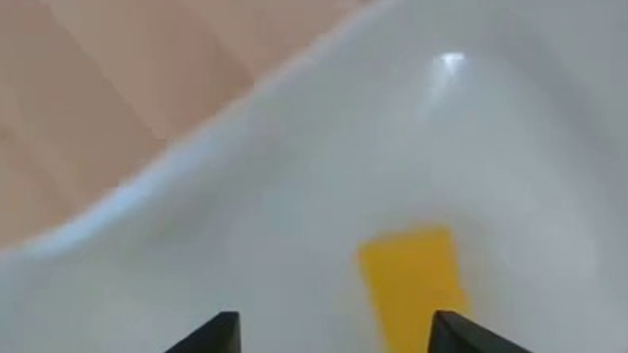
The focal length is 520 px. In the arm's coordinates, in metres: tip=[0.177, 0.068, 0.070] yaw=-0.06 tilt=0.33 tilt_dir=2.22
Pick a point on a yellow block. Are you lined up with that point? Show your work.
Yellow block: pixel (413, 317)
Where the gripper would land: (364, 273)
Gap right in the picture ≈ 0.018 m
Gap up in the picture ≈ -0.015 m
Picture right, in the arm's axes = (cos(yaw), sin(yaw)) = (cos(-0.06), sin(-0.06)) = (0.998, -0.060)
Picture up, in the arm's axes = (-sin(yaw), cos(yaw)) = (0.060, 0.998)
Move = gap right × picture right + gap up × picture up = 0.018 × (0.998, -0.060) + (-0.015) × (0.060, 0.998) = (0.017, -0.016) m
New position = tip + move = (0.177, 0.068) + (0.017, -0.016) = (0.194, 0.052) m
Distance to move = √(0.017² + (-0.016)²) = 0.023 m
Lined up (within 0.02 m)? 0.023 ≥ 0.02, so no
